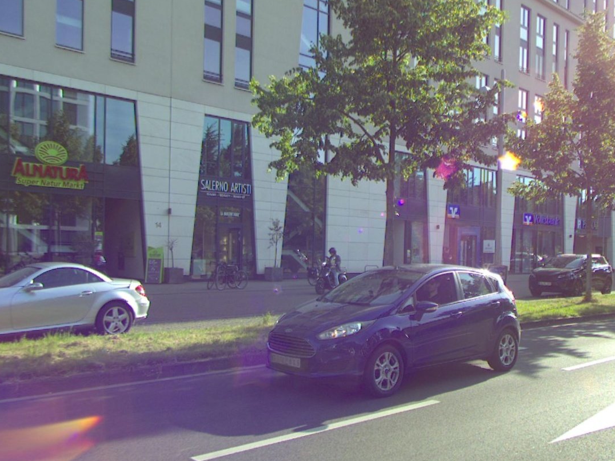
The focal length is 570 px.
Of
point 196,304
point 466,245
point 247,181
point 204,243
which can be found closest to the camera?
point 196,304

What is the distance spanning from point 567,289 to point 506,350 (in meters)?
15.2

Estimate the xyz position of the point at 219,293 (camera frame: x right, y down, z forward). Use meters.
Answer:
(-2.94, 2.03, 18.81)

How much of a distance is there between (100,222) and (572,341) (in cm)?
1692

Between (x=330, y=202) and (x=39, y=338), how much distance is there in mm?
20911

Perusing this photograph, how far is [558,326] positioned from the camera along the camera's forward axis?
42.6ft

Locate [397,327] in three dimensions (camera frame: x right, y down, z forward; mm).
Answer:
(1029, 1069, 6423)

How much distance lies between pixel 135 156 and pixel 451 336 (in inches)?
703

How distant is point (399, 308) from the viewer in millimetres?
6566

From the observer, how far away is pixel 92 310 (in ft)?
32.2

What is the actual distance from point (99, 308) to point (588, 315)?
12219 millimetres

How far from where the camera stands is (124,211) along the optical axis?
25.1 m

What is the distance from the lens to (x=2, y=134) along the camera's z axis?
64.1 feet

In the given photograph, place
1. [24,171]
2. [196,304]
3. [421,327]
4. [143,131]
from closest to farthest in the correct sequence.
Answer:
[421,327], [196,304], [24,171], [143,131]

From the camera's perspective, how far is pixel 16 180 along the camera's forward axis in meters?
19.5

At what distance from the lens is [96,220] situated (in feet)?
70.2

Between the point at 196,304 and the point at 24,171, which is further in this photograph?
the point at 24,171

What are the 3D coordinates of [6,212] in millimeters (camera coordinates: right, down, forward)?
(-10206, -581, 19373)

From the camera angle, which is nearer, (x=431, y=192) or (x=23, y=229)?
(x=23, y=229)

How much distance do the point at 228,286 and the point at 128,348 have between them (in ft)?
45.0

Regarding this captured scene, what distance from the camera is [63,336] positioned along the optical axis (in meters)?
8.75

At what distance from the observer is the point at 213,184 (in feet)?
80.3
